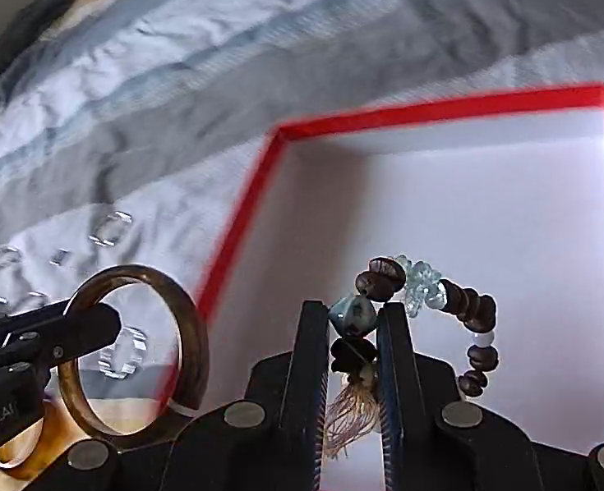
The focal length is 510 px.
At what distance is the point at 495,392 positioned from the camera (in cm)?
19.9

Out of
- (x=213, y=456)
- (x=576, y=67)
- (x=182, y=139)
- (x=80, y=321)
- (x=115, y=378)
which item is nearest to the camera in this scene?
(x=213, y=456)

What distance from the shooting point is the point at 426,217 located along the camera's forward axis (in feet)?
0.89

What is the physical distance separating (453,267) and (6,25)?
2391 mm

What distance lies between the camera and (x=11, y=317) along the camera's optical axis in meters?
0.19

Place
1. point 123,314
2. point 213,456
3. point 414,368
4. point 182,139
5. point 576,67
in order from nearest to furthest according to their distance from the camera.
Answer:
point 213,456
point 414,368
point 576,67
point 123,314
point 182,139

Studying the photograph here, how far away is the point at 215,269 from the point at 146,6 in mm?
938

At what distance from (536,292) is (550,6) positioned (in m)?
0.25

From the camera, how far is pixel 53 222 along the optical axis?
500 millimetres

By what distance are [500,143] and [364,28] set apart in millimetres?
239

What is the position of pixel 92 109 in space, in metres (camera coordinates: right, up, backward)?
(-0.307, 0.188, -0.672)

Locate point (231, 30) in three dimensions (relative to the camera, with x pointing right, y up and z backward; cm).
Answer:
(-9.6, 27.5, -61.2)

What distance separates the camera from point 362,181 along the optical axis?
0.31 m

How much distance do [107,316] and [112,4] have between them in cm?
132.7

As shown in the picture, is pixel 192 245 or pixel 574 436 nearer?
pixel 574 436

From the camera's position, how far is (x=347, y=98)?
1.218 ft

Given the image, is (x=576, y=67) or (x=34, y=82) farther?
(x=34, y=82)

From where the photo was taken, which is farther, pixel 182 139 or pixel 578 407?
pixel 182 139

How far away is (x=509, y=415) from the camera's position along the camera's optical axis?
7.49 inches

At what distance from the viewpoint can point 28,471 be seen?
0.980 feet

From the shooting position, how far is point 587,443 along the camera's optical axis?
0.16 meters

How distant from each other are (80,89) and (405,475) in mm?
878

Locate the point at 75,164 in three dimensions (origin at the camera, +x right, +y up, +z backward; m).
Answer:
(-0.275, 0.090, -0.563)
